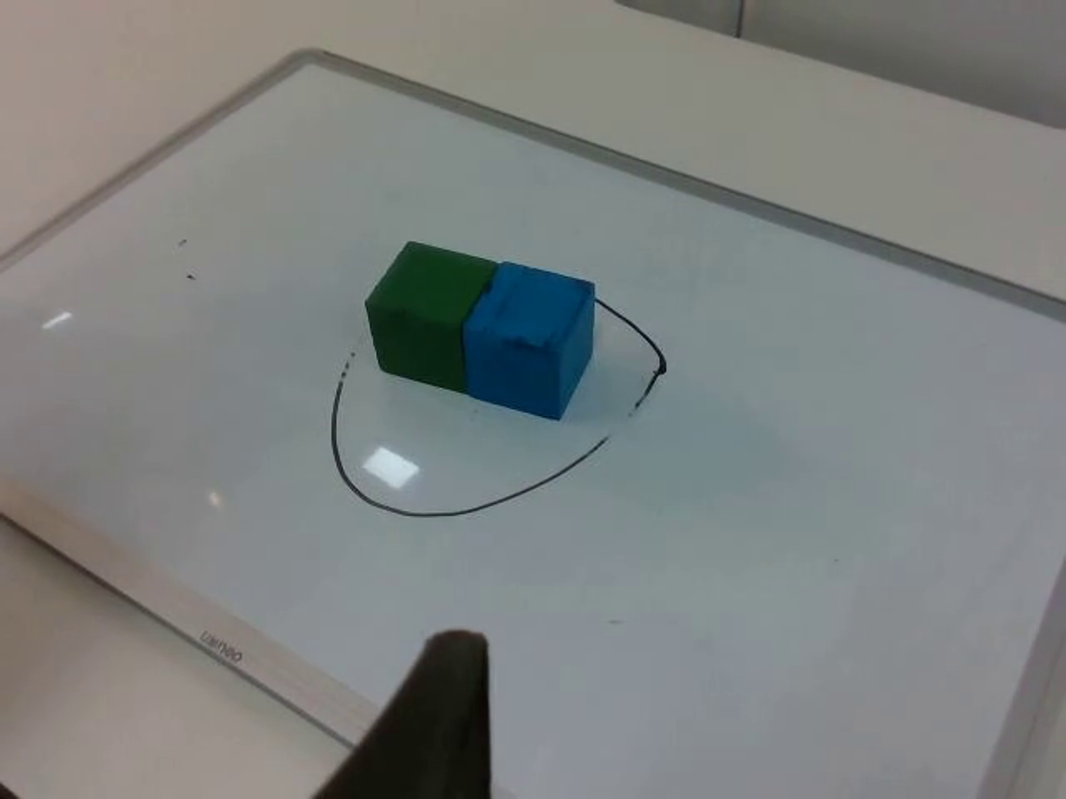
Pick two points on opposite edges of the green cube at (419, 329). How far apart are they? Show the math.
Actual span ≈ 6.6 cm
Edge pixels: (408, 376), (439, 249)
Span in pixels = √((439 - 408)² + (376 - 249)²) = 131 px
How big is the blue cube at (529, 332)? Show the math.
Actual span ≈ 6.7 cm
Edge pixels: (511, 406), (544, 272)
Span in pixels = √((544 - 511)² + (406 - 272)²) = 138 px
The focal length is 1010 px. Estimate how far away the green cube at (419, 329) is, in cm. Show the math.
Depth = focal length × actual span / span in pixels = 1010 × 6.6 / 131 = 50.9 cm
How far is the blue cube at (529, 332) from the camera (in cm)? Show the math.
Depth = focal length × actual span / span in pixels = 1010 × 6.7 / 138 = 49.0 cm
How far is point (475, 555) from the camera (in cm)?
44.9
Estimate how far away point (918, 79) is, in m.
0.74
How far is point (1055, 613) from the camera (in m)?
0.43
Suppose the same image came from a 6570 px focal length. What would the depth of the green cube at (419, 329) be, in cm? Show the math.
Depth = focal length × actual span / span in pixels = 6570 × 6.6 / 131 = 331.0 cm
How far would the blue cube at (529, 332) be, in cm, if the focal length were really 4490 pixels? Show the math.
Depth = focal length × actual span / span in pixels = 4490 × 6.7 / 138 = 218.0 cm
